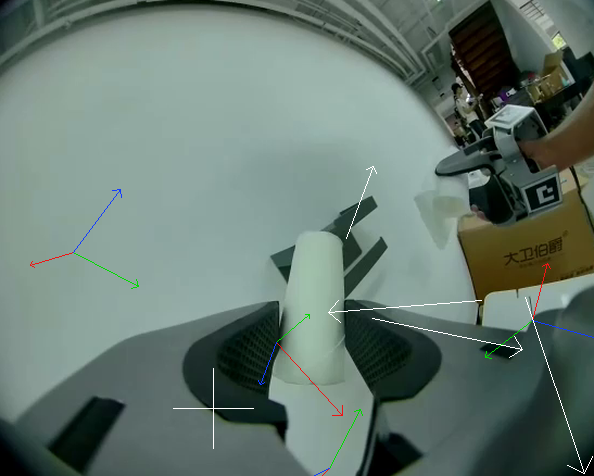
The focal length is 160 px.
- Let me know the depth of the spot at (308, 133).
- ~34.5 cm
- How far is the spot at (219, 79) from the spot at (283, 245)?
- ~43.2 cm
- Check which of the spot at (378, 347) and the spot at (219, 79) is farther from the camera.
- The spot at (219, 79)
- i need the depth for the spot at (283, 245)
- ~26.5 cm
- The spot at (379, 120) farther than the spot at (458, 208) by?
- ~38.2 cm
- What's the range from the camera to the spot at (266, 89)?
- ~33.0 cm
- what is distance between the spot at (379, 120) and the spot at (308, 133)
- ~50.1 cm
